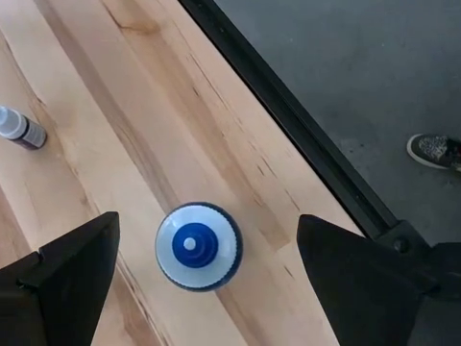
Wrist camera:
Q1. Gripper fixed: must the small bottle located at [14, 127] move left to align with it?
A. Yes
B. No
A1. B

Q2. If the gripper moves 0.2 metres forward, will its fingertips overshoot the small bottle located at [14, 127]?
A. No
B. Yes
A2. B

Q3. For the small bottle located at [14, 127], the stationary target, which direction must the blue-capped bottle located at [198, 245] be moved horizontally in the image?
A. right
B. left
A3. B

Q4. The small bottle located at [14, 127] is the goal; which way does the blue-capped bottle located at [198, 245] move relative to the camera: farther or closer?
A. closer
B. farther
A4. B

